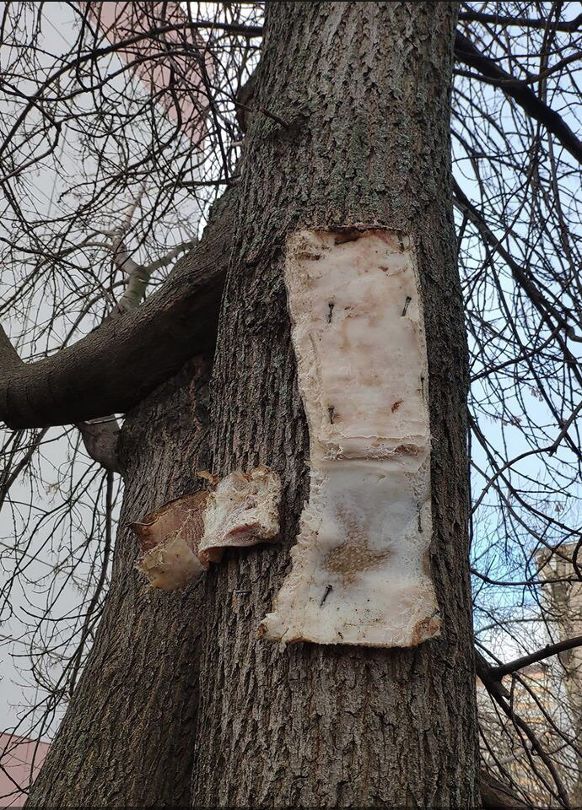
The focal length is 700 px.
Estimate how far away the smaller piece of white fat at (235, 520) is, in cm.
116.7
